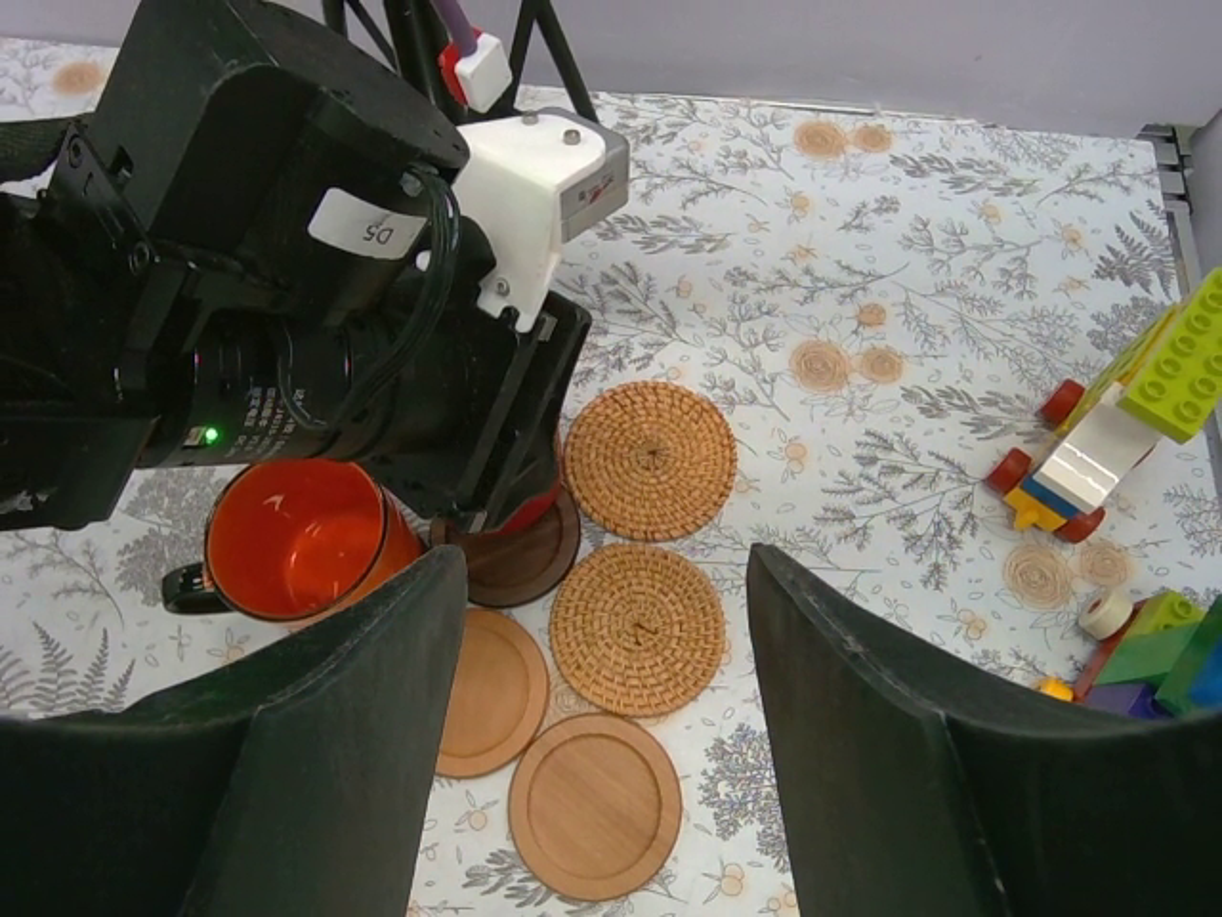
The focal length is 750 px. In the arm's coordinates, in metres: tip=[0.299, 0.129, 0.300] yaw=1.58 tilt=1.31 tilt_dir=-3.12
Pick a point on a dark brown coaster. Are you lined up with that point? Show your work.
Dark brown coaster: pixel (516, 568)
Spot straight below the gripper: (628, 722)
Gap right in the image ≈ -0.065 m
Gap up in the image ≈ 0.086 m
Image right, in the arm's axes = (cos(yaw), sin(yaw)) = (cos(1.58), sin(1.58)) = (-0.009, 1.000)
Image up, in the arm's axes = (-sin(yaw), cos(yaw)) = (-1.000, -0.009)
Move = gap right * image right + gap up * image up = -0.065 * (-0.009, 1.000) + 0.086 * (-1.000, -0.009) = (-0.085, -0.066) m
Target = tip + move = (0.299, 0.129) + (-0.085, -0.066) = (0.214, 0.063) m
Length of the move = sqrt((-0.085)^2 + (-0.066)^2) = 0.108 m
Lined up (within 0.02 m)? 0.108 >= 0.02, so no
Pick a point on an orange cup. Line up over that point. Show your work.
Orange cup: pixel (308, 533)
Spot straight below the gripper: (628, 722)
Gap right in the image ≈ -0.181 m
Gap up in the image ≈ 0.098 m
Image right, in the arm's axes = (cos(yaw), sin(yaw)) = (cos(1.58), sin(1.58)) = (-0.009, 1.000)
Image up, in the arm's axes = (-sin(yaw), cos(yaw)) = (-1.000, -0.009)
Move = gap right * image right + gap up * image up = -0.181 * (-0.009, 1.000) + 0.098 * (-1.000, -0.009) = (-0.096, -0.182) m
Target = tip + move = (0.299, 0.129) + (-0.096, -0.182) = (0.203, -0.053) m
Length of the move = sqrt((-0.096)^2 + (-0.182)^2) = 0.206 m
Lined up before the move (within 0.02 m)? 0.206 >= 0.02, so no
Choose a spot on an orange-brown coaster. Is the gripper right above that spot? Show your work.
Orange-brown coaster: pixel (652, 453)
Spot straight below the gripper: (628, 722)
Gap right in the image ≈ 0.014 m
Gap up in the image ≈ 0.159 m
Image right, in the arm's axes = (cos(yaw), sin(yaw)) = (cos(1.58), sin(1.58)) = (-0.009, 1.000)
Image up, in the arm's axes = (-sin(yaw), cos(yaw)) = (-1.000, -0.009)
Move = gap right * image right + gap up * image up = 0.014 * (-0.009, 1.000) + 0.159 * (-1.000, -0.009) = (-0.159, 0.013) m
Target = tip + move = (0.299, 0.129) + (-0.159, 0.013) = (0.140, 0.142) m
Length of the move = sqrt((-0.159)^2 + 0.013^2) = 0.160 m
Lined up (within 0.02 m)? 0.160 >= 0.02, so no
